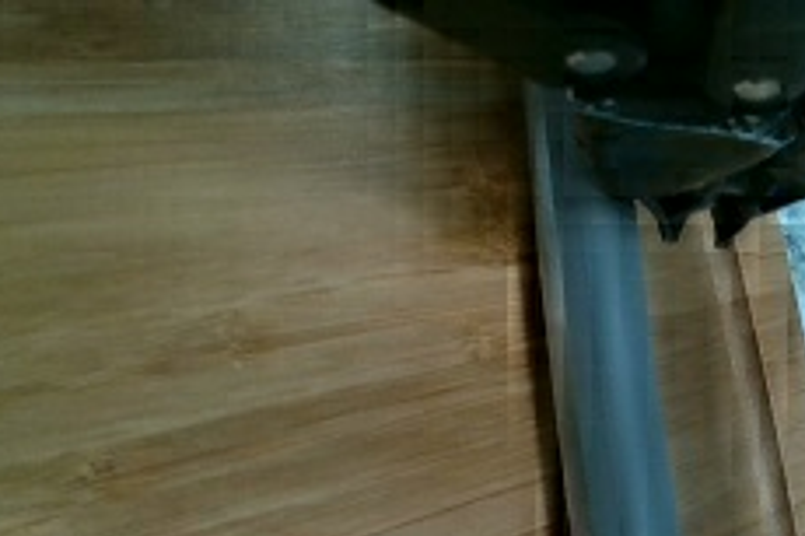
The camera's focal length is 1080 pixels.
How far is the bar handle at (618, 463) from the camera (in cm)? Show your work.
Real span ≈ 1.7 cm
Edges: (565, 472), (669, 456)
Apparent span = sqrt((669 - 565)^2 + (472 - 456)^2) = 105 px
Depth = focal length * real span / apparent span = 1080 * 1.7 / 105 = 17.5 cm
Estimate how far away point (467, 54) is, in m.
0.19
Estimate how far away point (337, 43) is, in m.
0.17
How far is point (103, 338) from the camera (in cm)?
14.1
